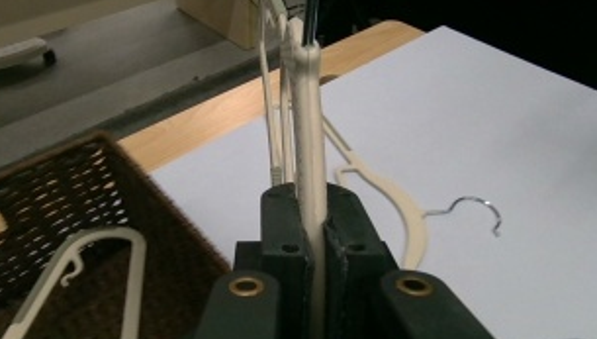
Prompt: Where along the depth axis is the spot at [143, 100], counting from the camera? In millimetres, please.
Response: Approximately 1585 mm

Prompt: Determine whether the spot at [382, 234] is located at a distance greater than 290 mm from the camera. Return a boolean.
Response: True

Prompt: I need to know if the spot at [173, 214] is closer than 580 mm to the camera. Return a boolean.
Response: True

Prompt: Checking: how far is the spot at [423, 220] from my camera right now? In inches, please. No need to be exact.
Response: Approximately 17 in

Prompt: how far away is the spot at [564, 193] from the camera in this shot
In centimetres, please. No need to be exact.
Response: Approximately 48 cm

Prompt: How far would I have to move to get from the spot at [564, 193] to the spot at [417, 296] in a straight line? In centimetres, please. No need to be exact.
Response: Approximately 49 cm

